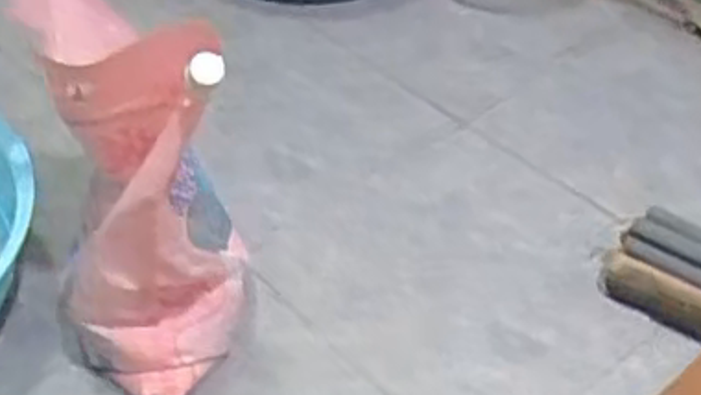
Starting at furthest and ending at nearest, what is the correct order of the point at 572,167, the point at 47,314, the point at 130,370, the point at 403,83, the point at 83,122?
1. the point at 403,83
2. the point at 572,167
3. the point at 47,314
4. the point at 130,370
5. the point at 83,122

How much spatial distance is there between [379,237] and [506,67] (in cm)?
30.6

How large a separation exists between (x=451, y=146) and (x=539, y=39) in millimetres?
202

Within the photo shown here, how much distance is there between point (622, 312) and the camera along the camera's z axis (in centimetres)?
99.7

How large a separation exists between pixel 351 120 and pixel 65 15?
1.363 feet

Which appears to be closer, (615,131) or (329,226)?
(329,226)

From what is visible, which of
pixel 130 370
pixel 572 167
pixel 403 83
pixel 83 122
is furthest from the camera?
pixel 403 83

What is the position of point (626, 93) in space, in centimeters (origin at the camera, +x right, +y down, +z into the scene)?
(30.1, -11.4, 123.8)

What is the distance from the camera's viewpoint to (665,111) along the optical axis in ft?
3.956

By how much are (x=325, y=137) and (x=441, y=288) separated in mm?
246

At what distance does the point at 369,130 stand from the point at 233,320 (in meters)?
0.350

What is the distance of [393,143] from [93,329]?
43.2cm

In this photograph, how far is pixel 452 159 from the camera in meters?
1.185

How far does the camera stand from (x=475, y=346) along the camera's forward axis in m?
0.964

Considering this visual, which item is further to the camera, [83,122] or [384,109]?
[384,109]

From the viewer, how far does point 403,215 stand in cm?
111.6

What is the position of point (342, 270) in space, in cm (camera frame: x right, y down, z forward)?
(-0.8, 6.7, 103.5)

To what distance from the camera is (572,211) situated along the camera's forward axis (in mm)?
1089

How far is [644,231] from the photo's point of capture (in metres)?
0.978

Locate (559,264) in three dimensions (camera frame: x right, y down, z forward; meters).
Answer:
(0.192, 0.061, 1.044)

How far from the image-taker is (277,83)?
1251 millimetres

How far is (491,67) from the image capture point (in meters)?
1.278

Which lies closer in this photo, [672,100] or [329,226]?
[329,226]
